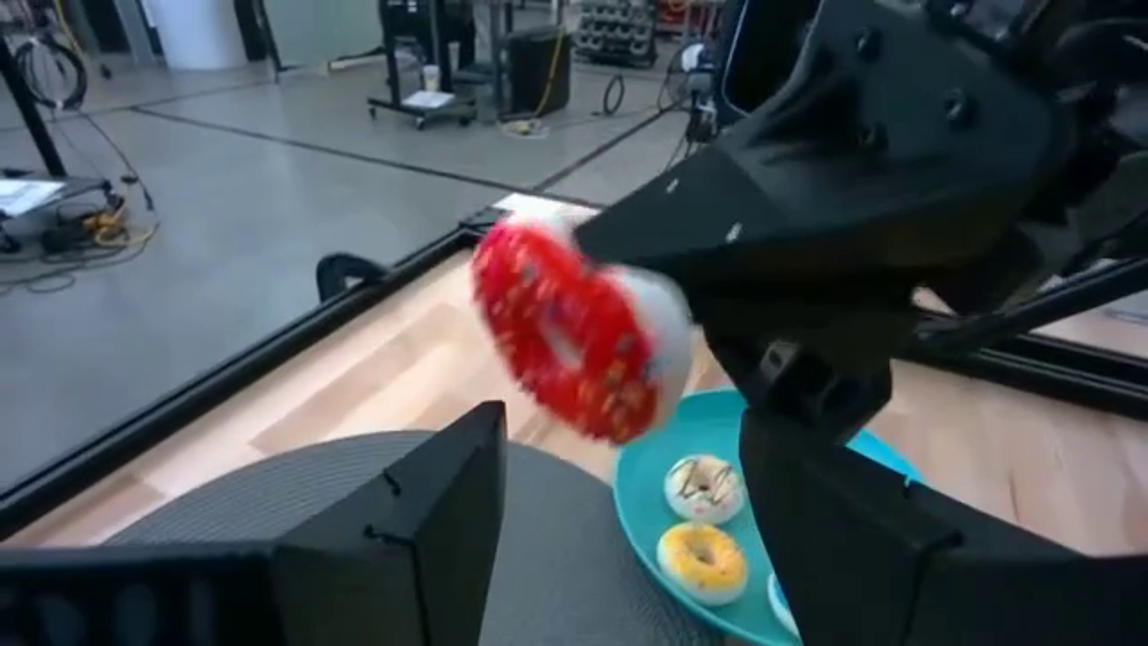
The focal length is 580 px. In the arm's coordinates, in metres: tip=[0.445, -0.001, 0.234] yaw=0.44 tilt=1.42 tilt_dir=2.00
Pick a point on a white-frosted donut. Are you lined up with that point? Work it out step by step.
White-frosted donut: at (705, 485)
Spot straight below the gripper: (632, 429)
Gap right in the picture ≈ 0.085 m
Gap up in the picture ≈ 0.185 m, ignoring height (the point only appears below the landing spot because of the viewpoint)
Picture right, in the arm's axes = (cos(yaw), sin(yaw)) = (cos(0.44), sin(0.44)) = (0.905, 0.426)
Picture up, in the arm's axes = (-sin(yaw), cos(yaw)) = (-0.426, 0.905)
Move = gap right × picture right + gap up × picture up = 0.085 × (0.905, 0.426) + 0.185 × (-0.426, 0.905) = (-0.002, 0.204) m
Target = tip + move = (0.445, -0.001) + (-0.002, 0.204) = (0.443, 0.203) m
Length of the move = √((-0.002)² + 0.204²) = 0.204 m
Lined up (within 0.02 m)? 0.204 ≥ 0.02, so no
